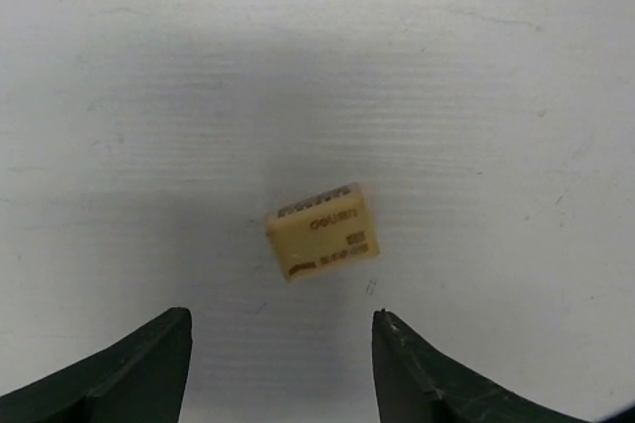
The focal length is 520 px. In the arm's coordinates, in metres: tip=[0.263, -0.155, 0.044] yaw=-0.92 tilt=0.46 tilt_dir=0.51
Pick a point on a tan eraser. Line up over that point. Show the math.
Tan eraser: at (321, 233)
Spot straight below the gripper: (276, 269)
Gap right in the image ≈ 0.014 m
Gap up in the image ≈ 0.018 m
Image right, in the arm's axes = (cos(yaw), sin(yaw)) = (cos(-0.92), sin(-0.92)) = (0.606, -0.796)
Image up, in the arm's axes = (-sin(yaw), cos(yaw)) = (0.796, 0.606)
Move = gap right · image right + gap up · image up = 0.014 · (0.606, -0.796) + 0.018 · (0.796, 0.606) = (0.023, 0.000) m
Goal = tip + move = (0.263, -0.155) + (0.023, 0.000) = (0.286, -0.155) m
Length of the move = √(0.023² + 0.000²) = 0.023 m
Lined up before moving (within 0.02 m)? 0.023 ≥ 0.02, so no
